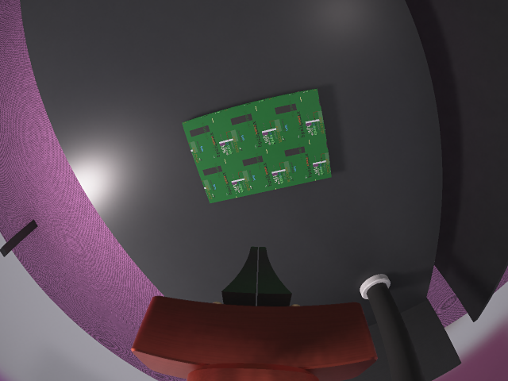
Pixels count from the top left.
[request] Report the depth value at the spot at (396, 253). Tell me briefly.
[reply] Somewhere near 47.6 cm.
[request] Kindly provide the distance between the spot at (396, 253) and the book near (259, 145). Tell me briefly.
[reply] Somewhere around 44.5 cm.
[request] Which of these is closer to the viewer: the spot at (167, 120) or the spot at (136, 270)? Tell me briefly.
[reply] The spot at (167, 120) sits closer.
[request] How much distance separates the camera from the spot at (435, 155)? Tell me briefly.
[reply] Its depth is about 36.3 cm.
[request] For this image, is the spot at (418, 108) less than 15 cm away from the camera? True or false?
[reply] false
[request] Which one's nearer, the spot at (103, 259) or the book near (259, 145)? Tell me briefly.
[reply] The book near (259, 145) is the nearer one.
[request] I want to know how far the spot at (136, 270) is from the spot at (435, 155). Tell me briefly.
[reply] Close to 225.9 cm.
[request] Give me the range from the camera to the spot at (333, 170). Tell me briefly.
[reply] About 38.9 cm from the camera.
